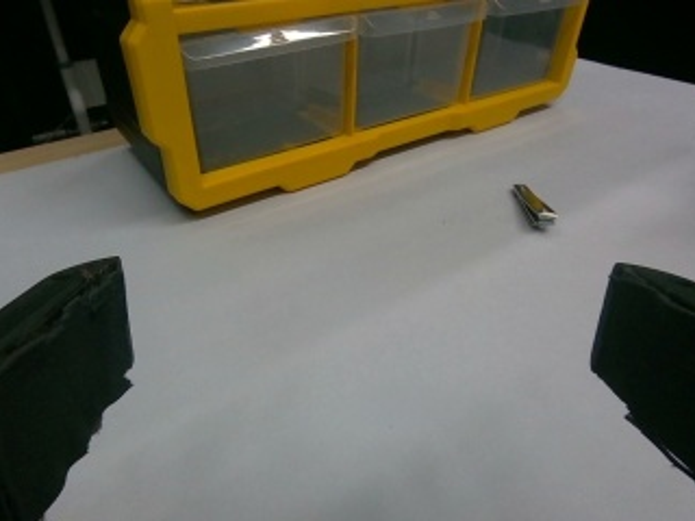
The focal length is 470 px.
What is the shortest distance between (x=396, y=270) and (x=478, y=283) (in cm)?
4.4

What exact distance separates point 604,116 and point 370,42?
27.1cm

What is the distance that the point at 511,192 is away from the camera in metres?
0.339

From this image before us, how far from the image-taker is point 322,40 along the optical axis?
0.285 metres

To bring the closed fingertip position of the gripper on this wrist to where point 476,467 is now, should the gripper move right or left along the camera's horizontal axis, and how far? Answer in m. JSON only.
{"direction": "right", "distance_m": 0.045}

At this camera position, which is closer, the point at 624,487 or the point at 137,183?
the point at 624,487

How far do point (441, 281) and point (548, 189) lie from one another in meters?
0.140

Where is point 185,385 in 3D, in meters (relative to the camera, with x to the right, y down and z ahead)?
(-0.069, 0.053, 0.196)

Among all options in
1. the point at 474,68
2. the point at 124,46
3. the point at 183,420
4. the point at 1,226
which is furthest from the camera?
the point at 474,68

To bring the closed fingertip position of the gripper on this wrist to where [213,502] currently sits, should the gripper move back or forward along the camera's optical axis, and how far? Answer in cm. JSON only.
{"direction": "forward", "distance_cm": 4.5}

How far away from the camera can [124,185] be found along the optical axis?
0.328 metres

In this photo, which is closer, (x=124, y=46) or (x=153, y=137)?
(x=124, y=46)

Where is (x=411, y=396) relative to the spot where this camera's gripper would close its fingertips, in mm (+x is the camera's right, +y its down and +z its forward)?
(24, 49, 85)

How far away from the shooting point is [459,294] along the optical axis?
250 millimetres

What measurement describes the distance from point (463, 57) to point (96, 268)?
36.8 cm

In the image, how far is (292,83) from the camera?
0.299 m

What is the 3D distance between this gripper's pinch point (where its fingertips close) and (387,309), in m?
0.127

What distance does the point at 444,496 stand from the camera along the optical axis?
0.166 m

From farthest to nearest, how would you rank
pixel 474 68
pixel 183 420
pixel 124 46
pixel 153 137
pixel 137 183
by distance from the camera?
pixel 474 68 > pixel 137 183 > pixel 153 137 > pixel 124 46 > pixel 183 420

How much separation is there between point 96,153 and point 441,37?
0.936ft

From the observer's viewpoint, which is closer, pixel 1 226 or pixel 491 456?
pixel 491 456

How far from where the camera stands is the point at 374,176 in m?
0.350

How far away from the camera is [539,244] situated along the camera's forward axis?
11.42 inches

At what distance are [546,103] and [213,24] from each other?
0.365 meters

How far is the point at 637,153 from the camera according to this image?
397 millimetres

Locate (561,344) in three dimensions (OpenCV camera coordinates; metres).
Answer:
(0.099, 0.039, 0.226)

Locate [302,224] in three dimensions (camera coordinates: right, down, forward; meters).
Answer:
(-0.028, -0.022, 0.296)
